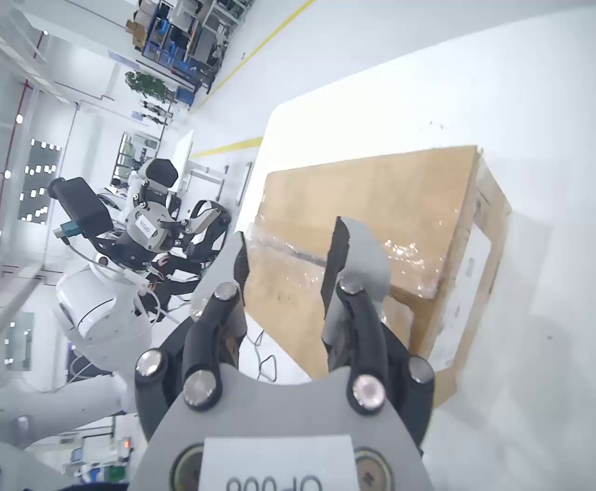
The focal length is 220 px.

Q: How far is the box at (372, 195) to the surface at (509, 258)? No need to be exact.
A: about 186mm
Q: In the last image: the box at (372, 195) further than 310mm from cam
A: no
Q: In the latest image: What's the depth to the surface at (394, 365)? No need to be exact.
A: about 69mm
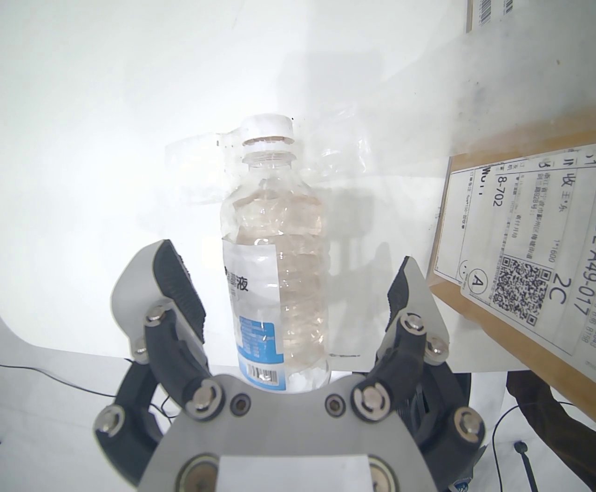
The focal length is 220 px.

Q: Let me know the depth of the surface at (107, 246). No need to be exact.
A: about 183mm
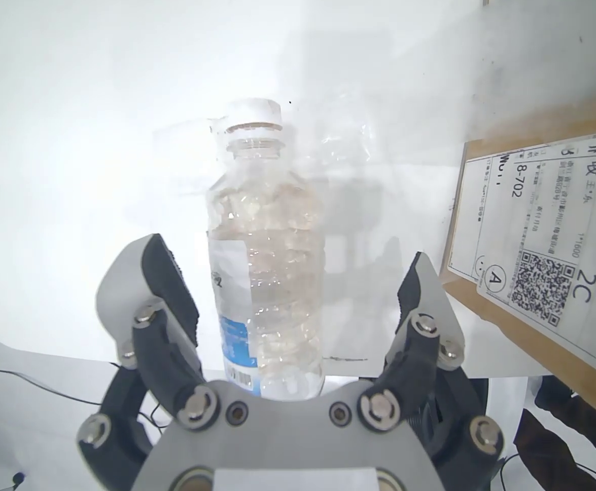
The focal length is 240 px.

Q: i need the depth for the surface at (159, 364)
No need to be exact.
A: about 65mm
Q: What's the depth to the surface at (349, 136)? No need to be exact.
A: about 159mm
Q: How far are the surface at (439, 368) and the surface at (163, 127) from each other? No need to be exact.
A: about 199mm
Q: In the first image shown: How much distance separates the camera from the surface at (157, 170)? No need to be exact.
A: about 335mm
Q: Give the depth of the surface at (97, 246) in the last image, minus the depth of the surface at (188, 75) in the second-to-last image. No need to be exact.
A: 31mm
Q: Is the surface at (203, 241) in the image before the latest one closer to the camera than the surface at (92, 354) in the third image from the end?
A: yes
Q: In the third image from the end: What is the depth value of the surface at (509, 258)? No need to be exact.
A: about 238mm
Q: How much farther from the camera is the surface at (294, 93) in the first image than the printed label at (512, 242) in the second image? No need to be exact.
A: 1792mm
